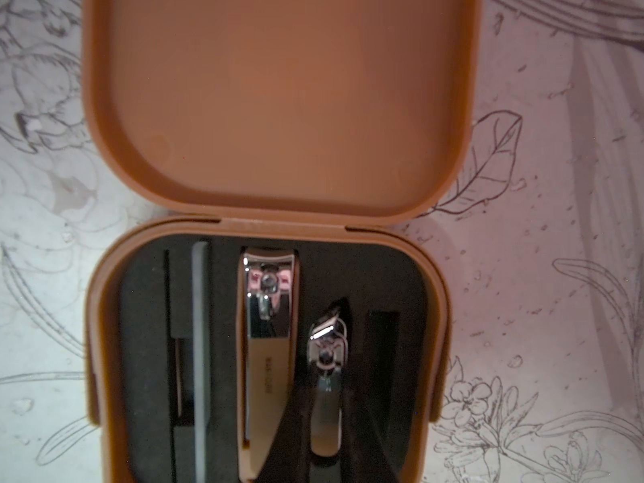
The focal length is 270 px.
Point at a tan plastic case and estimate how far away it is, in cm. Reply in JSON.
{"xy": [281, 118], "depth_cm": 8.9}
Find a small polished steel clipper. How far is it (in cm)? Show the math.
Position in the image: (327, 344)
Endpoints: (327, 312), (327, 457)
Apparent size = 457 − 312 = 145 px
Real size ≈ 4.6 cm
Distance = focal length × real size / apparent size = 270 × 4.6 / 145 = 8.6 cm
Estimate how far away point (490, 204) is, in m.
0.10
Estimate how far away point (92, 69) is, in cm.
7.7
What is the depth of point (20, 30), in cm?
7.9
